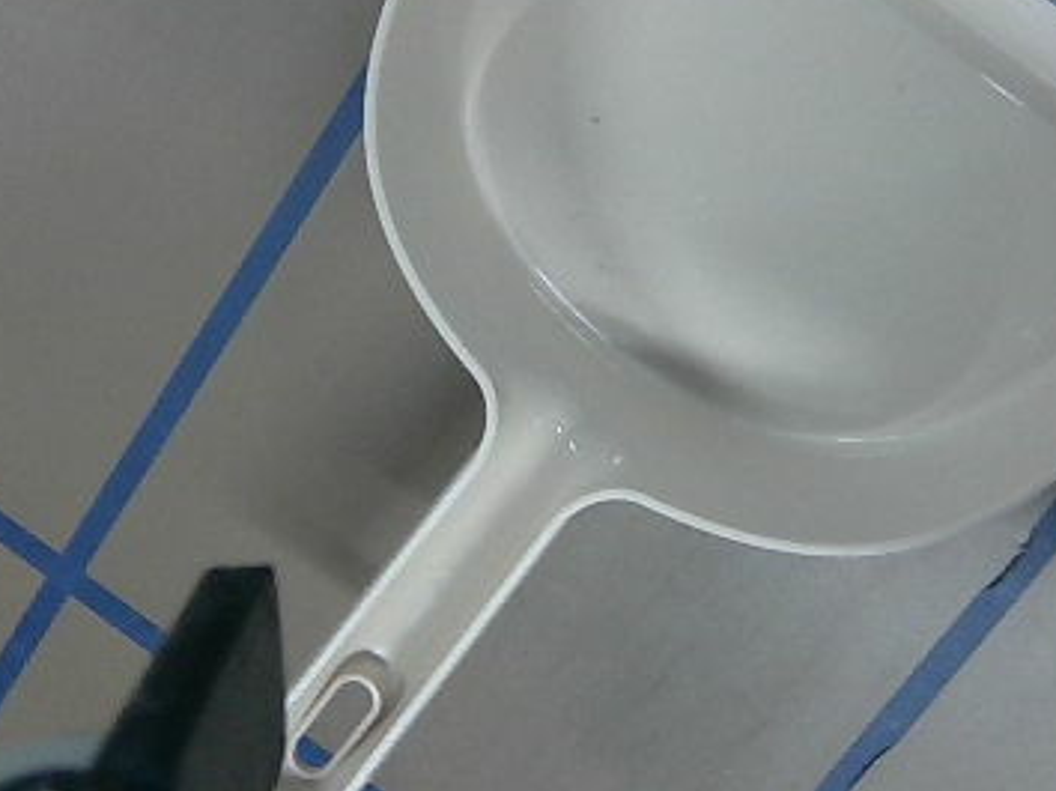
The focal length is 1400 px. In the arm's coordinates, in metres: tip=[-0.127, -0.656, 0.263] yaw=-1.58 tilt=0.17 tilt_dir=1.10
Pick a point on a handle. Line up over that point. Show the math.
Handle: pixel (532, 470)
Where the gripper would land: (788, 266)
Error right in the picture ≈ -0.062 m
Error up in the picture ≈ -0.045 m
Picture right, in the arm's axes = (cos(yaw), sin(yaw)) = (cos(-1.58), sin(-1.58)) = (-0.009, -1.000)
Picture up, in the arm's axes = (-sin(yaw), cos(yaw)) = (1.000, -0.009)
Move = error right × picture right + error up × picture up = -0.062 × (-0.009, -1.000) + (-0.045) × (1.000, -0.009) = (-0.044, 0.062) m
Target = tip + move = (-0.127, -0.656) + (-0.044, 0.062) = (-0.171, -0.594) m
Distance to move = √((-0.044)² + 0.062²) = 0.076 m
Lined up before moving (within 0.02 m)? 0.076 ≥ 0.02, so no
